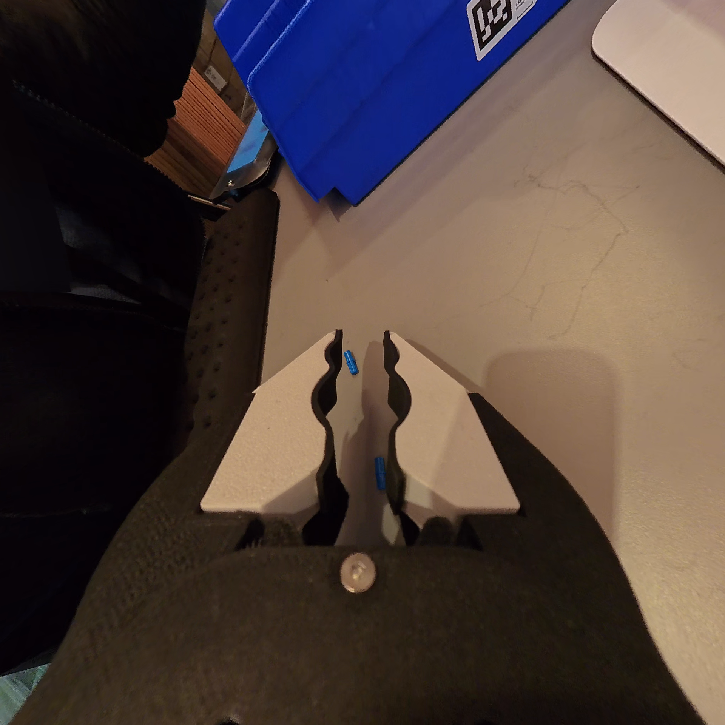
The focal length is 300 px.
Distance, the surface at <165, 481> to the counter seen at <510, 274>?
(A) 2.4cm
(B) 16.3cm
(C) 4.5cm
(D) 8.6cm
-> B
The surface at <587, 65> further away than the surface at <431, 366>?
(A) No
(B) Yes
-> B
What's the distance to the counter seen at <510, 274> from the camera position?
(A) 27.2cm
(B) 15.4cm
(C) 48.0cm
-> B
